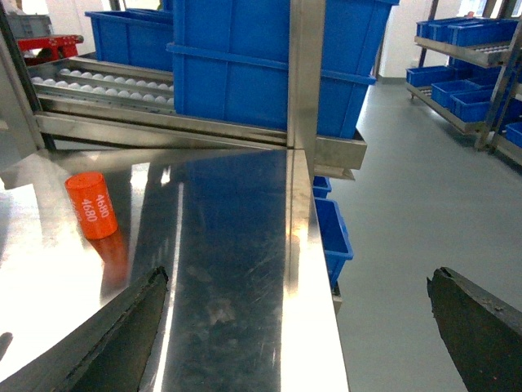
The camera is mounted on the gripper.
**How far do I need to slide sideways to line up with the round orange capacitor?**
24.3 cm left

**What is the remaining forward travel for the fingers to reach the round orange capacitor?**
Approx. 28.9 cm

